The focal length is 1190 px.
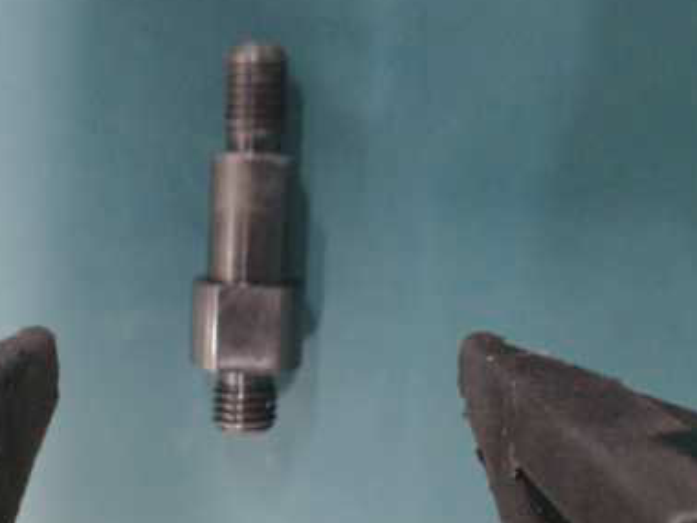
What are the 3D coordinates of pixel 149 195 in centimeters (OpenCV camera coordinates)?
(-3.5, -1.2, 20.8)

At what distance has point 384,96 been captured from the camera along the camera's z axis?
209 mm

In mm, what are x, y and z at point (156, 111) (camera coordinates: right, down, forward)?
(-33, -26, 205)

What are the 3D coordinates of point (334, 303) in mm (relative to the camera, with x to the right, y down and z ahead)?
(-2, 8, 214)

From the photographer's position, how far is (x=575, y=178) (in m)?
0.215

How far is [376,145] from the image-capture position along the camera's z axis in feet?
0.689

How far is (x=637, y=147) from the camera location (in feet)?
0.704

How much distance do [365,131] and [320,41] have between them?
0.057 ft

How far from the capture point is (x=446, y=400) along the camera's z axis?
0.220m

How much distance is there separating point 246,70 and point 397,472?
0.079 metres

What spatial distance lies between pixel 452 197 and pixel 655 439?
11.3 cm

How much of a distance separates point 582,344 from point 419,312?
0.031 metres

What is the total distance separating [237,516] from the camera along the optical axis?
0.722ft

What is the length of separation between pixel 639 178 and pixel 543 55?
0.028 meters

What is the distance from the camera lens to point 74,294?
8.26 inches

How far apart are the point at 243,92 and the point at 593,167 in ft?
0.210

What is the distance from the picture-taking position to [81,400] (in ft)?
0.700

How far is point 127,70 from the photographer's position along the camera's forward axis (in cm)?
20.4
